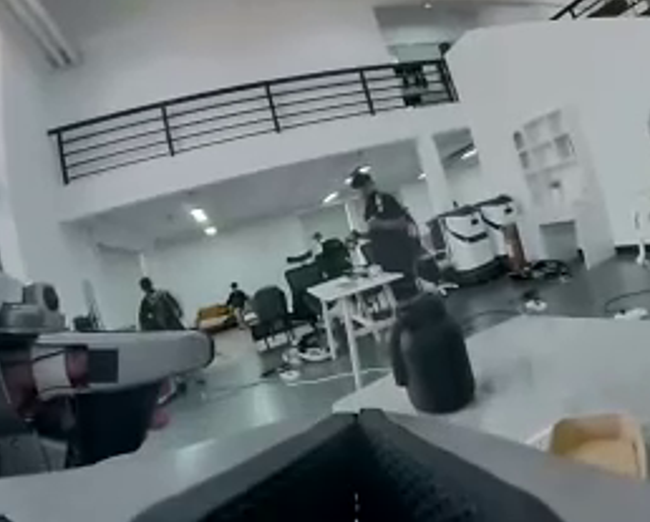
**depth of the spot at pixel (288, 331)
In metres, please. Number only.**
4.87

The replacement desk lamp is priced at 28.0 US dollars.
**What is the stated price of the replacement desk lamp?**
The stated price of the replacement desk lamp is 28.0 US dollars.

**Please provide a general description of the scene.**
The photo shows a spacious indoor workspace with white walls, a grey floor and an upper level. Several people are present among tables, chairs and equipment. In the foreground, a dark vessel and a tan, tray-like object rest on a pale surface.

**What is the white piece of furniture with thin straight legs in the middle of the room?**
It is a white table.

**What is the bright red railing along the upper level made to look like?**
The railing along the upper level is black rather than bright red, and it has horizontal bars.

**Which one is closer to the lens, the spot at pixel (636, 389) or the spot at pixel (170, 56), in this image?**
spot at pixel (636, 389)

**Is the jar at (434, 351) at less than 0.4 metres from the camera? (Y/N)**
N

**What's the depth to the spot at pixel (129, 180) (metres)? Number only.**
4.53

